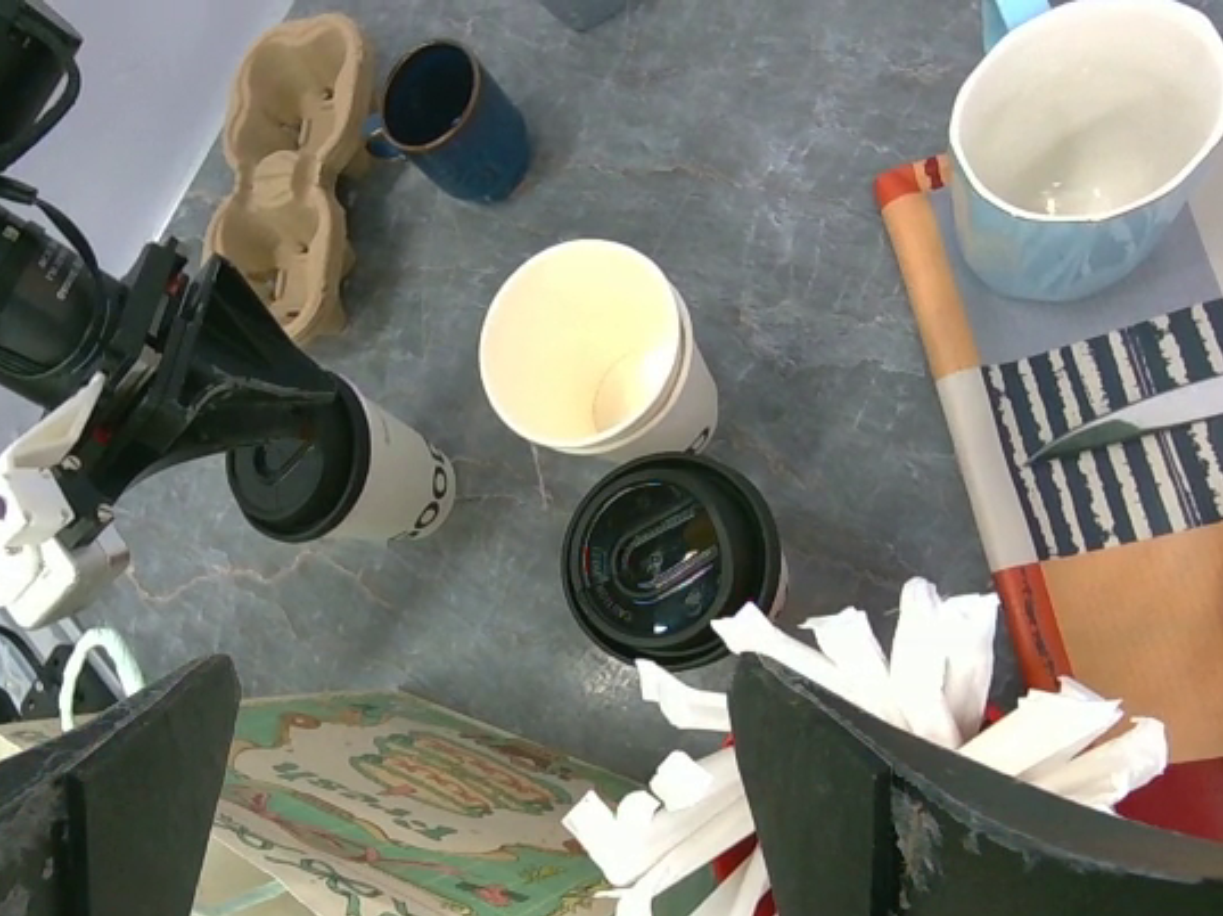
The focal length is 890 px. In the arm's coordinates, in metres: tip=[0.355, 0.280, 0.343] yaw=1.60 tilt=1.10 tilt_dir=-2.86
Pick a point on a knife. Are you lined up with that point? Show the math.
Knife: at (1199, 399)
Going straight down, the gripper lands at: (694, 686)
Error right in the image ~ 0.177 m
Error up in the image ~ 0.118 m
Image right, in the arm's axes = (cos(yaw), sin(yaw)) = (cos(1.60), sin(1.60)) = (-0.029, 1.000)
Image up, in the arm's axes = (-sin(yaw), cos(yaw)) = (-1.000, -0.029)
Move = error right * image right + error up * image up = 0.177 * (-0.029, 1.000) + 0.118 * (-1.000, -0.029) = (-0.123, 0.174) m
Target = tip + move = (0.355, 0.280) + (-0.123, 0.174) = (0.232, 0.454) m
Distance to move = sqrt((-0.123)**2 + 0.174**2) = 0.213 m
Lined up (within 0.02 m)? 0.213 >= 0.02, so no
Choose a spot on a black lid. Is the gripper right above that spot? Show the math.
Black lid: at (294, 484)
Going straight down, the gripper lands at: (694, 686)
Error right in the image ~ -0.205 m
Error up in the image ~ 0.101 m
Image right, in the arm's axes = (cos(yaw), sin(yaw)) = (cos(1.60), sin(1.60)) = (-0.029, 1.000)
Image up, in the arm's axes = (-sin(yaw), cos(yaw)) = (-1.000, -0.029)
Move = error right * image right + error up * image up = -0.205 * (-0.029, 1.000) + 0.101 * (-1.000, -0.029) = (-0.095, -0.208) m
Target = tip + move = (0.355, 0.280) + (-0.095, -0.208) = (0.260, 0.072) m
Distance to move = sqrt((-0.095)**2 + (-0.208)**2) = 0.229 m
Lined up (within 0.02 m)? 0.229 >= 0.02, so no
